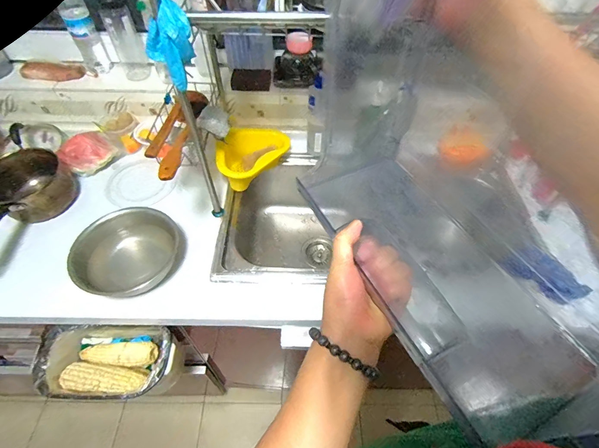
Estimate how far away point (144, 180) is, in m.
0.873
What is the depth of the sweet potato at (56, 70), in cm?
89.6
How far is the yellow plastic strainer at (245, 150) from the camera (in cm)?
88.5
